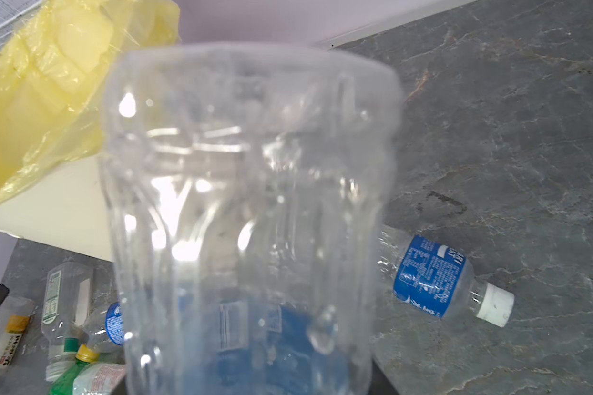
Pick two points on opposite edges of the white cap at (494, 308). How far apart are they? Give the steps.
Real size ≈ 2.9 cm
Endpoints: (489, 322), (502, 289)
Apparent size = √((502 - 489)² + (322 - 289)²) = 35 px
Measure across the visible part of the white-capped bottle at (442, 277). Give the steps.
Real size ≈ 6.1 cm
Endpoints: (430, 314), (453, 249)
Apparent size = √((453 - 430)² + (314 - 249)²) = 69 px
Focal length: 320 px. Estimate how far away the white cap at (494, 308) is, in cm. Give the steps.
Depth = focal length × real size / apparent size = 320 × 2.9 / 35 = 26.5 cm
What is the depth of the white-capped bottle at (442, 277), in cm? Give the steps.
Depth = focal length × real size / apparent size = 320 × 6.1 / 69 = 28.3 cm
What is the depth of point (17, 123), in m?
0.40
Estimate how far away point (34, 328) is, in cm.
60.5
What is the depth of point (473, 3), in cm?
46.7
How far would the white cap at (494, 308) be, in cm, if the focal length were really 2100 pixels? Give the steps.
Depth = focal length × real size / apparent size = 2100 × 2.9 / 35 = 174.0 cm
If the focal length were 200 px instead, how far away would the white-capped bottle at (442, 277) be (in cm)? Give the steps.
Depth = focal length × real size / apparent size = 200 × 6.1 / 69 = 17.7 cm
